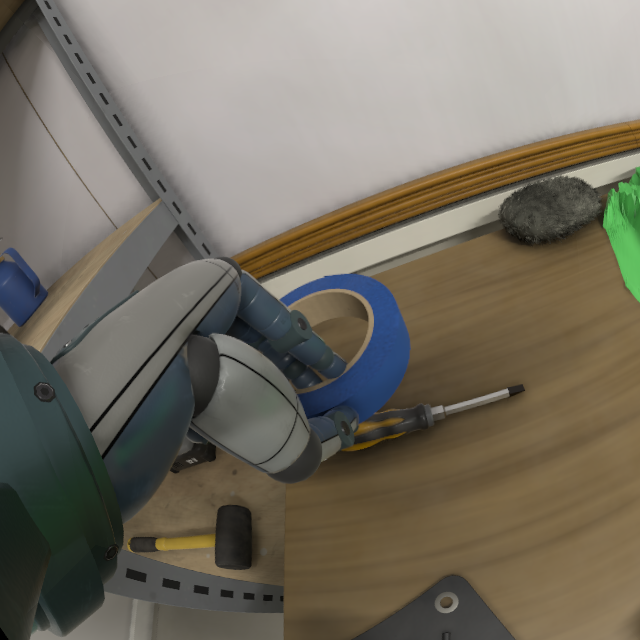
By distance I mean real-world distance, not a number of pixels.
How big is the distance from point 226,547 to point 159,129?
604 mm

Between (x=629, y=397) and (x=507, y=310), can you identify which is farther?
(x=507, y=310)

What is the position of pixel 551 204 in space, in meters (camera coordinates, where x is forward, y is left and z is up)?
(0.304, -0.269, 0.134)

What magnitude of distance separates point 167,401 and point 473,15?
0.516 m

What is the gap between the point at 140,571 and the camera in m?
0.178

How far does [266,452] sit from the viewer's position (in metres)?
0.090

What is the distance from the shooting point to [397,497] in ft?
0.722

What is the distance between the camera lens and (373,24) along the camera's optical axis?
292 millimetres

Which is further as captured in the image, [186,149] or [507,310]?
[186,149]

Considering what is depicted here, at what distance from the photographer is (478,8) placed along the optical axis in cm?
26.0

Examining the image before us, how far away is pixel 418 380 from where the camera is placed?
0.286 metres

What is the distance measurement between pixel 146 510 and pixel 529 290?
0.780 meters

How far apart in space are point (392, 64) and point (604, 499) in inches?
19.43

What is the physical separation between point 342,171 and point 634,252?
392 mm

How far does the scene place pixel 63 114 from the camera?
1.070 feet

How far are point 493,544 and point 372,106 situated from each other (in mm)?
476

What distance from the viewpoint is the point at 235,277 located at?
0.386 feet

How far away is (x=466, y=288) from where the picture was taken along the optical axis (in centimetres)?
33.6

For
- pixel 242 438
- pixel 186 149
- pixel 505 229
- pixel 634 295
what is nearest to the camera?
pixel 242 438

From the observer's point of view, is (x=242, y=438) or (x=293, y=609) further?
(x=293, y=609)

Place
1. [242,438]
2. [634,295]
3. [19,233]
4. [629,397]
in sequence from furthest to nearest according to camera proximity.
[19,233] → [634,295] → [629,397] → [242,438]

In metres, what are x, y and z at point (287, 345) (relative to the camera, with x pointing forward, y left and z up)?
(0.152, 0.015, -0.012)

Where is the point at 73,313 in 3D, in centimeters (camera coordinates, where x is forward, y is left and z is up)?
(21.9, 20.1, 0.5)
